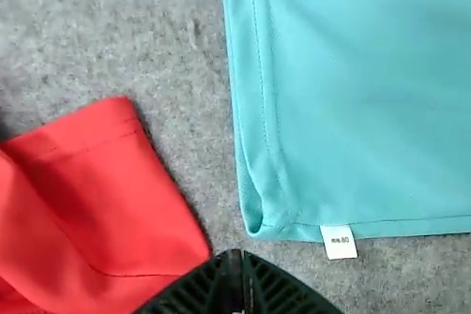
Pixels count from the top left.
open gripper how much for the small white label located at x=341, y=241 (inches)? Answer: Close to 0.6 inches.
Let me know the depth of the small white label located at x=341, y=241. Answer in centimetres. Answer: It's about 21.4 centimetres away.
